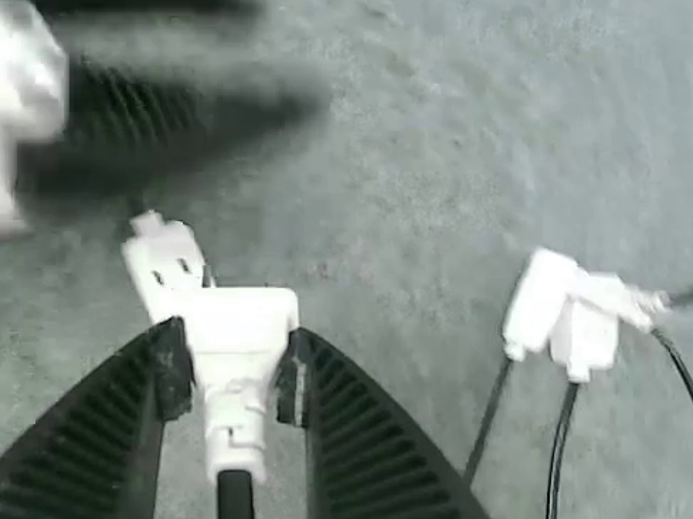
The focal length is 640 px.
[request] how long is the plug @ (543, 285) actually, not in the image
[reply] 5.9cm
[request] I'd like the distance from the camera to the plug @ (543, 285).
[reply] 32.1cm
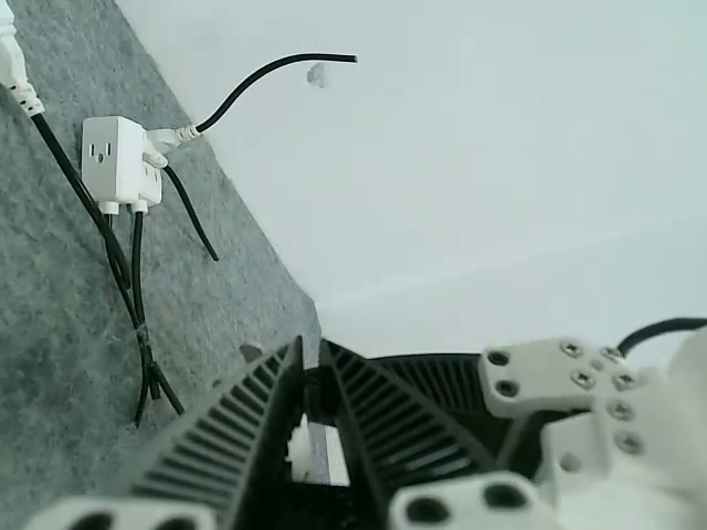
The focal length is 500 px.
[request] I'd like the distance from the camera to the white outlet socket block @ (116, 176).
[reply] 29.2cm
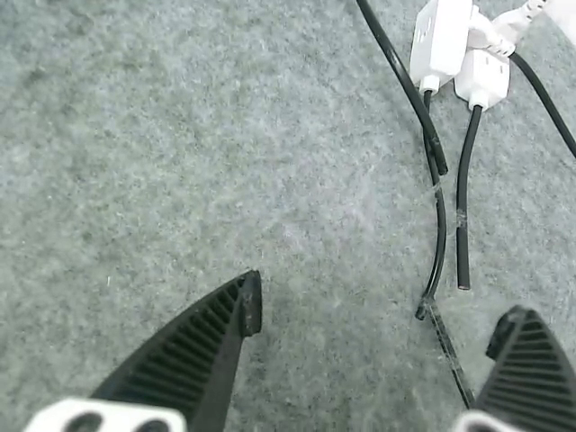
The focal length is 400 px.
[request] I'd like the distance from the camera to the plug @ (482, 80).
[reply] 23.4cm
